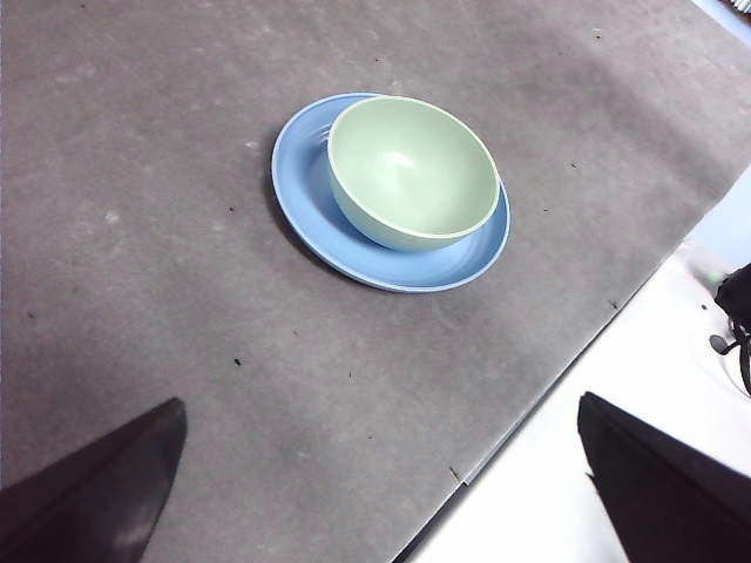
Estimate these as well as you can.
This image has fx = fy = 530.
Toward the blue plate at pixel [373, 264], the green bowl at pixel [413, 175] must move in the image in this vertical direction: down.
Side of the green bowl at pixel [413, 175] the gripper is on (as seen in the image): left
